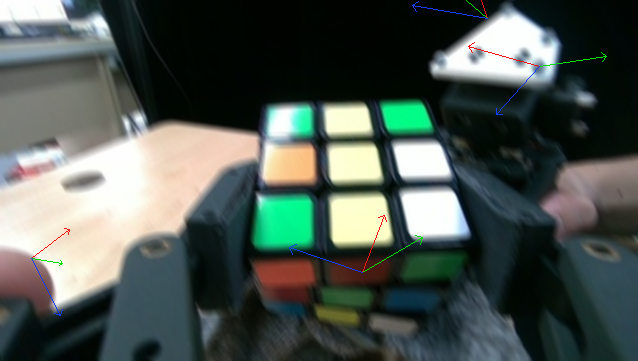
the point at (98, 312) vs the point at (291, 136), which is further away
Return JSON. {"estimate": "point at (291, 136)"}
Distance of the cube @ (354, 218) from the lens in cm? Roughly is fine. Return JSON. {"estimate_cm": 9}
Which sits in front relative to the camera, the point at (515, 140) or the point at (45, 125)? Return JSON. {"estimate": "point at (515, 140)"}
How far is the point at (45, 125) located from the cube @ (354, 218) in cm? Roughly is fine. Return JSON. {"estimate_cm": 181}
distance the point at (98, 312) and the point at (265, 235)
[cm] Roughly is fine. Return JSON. {"estimate_cm": 4}
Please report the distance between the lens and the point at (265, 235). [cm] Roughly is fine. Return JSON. {"estimate_cm": 9}
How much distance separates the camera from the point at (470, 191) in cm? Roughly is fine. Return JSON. {"estimate_cm": 8}
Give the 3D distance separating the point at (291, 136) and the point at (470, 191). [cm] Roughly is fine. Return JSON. {"estimate_cm": 5}
